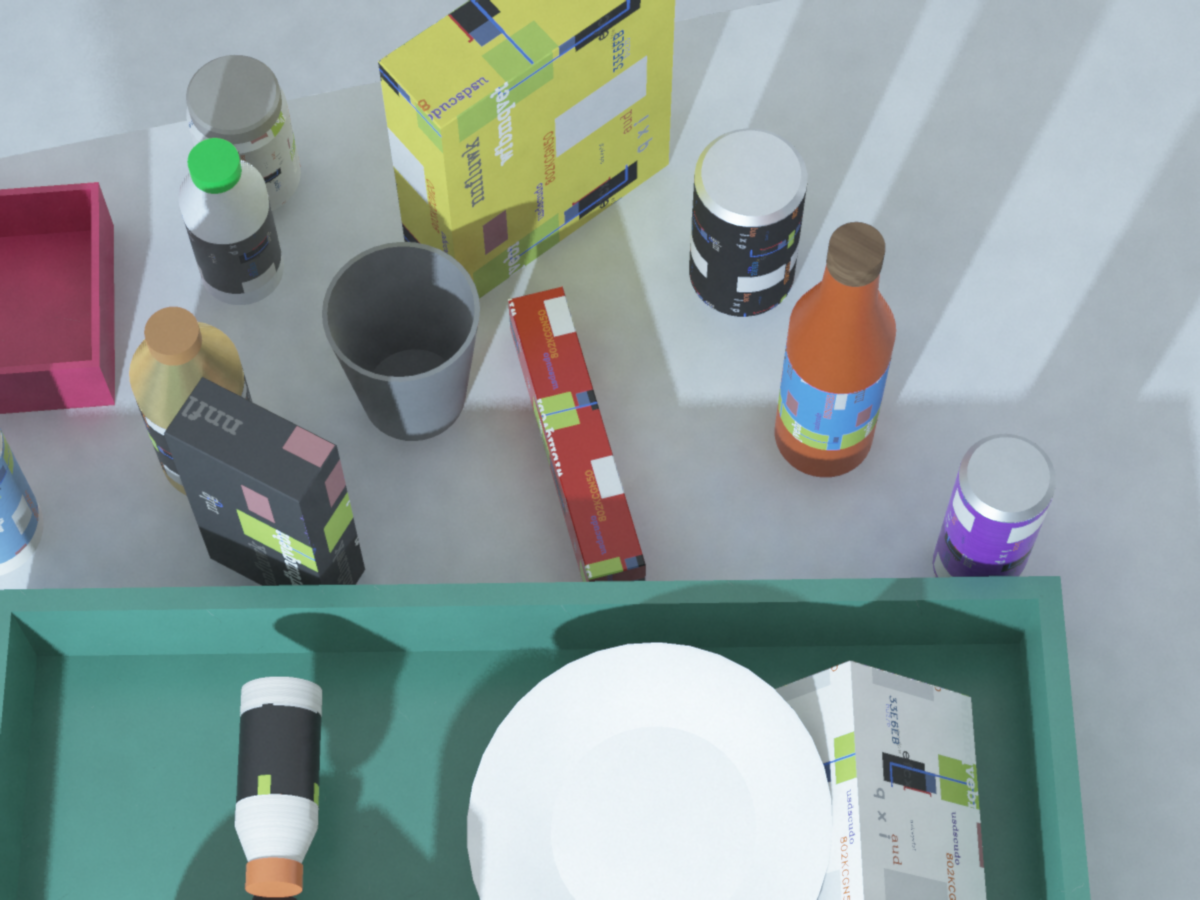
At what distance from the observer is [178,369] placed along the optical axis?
1.421 m

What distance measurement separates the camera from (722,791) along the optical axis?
1390 mm

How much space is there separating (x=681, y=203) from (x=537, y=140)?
0.166 meters

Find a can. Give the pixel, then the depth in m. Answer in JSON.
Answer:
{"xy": [995, 509], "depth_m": 1.393}

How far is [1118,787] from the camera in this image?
1.467 meters

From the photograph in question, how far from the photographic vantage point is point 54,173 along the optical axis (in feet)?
5.375

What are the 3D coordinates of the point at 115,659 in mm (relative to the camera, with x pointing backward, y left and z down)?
(-1498, 282, 122)

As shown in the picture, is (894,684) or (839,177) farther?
(839,177)

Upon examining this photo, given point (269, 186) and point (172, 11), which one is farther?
point (172, 11)

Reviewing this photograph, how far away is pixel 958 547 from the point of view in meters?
1.452

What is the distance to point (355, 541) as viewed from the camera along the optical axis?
58.17 inches

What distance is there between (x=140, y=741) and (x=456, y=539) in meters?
0.219

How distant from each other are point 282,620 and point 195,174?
0.865ft

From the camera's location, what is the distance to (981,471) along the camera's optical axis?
55.23 inches

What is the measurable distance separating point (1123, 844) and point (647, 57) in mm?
528

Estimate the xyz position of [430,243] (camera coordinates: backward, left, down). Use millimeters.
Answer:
(-1557, 103, -125)

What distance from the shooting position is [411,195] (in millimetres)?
1527

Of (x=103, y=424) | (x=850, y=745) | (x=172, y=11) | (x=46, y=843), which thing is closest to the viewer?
(x=850, y=745)
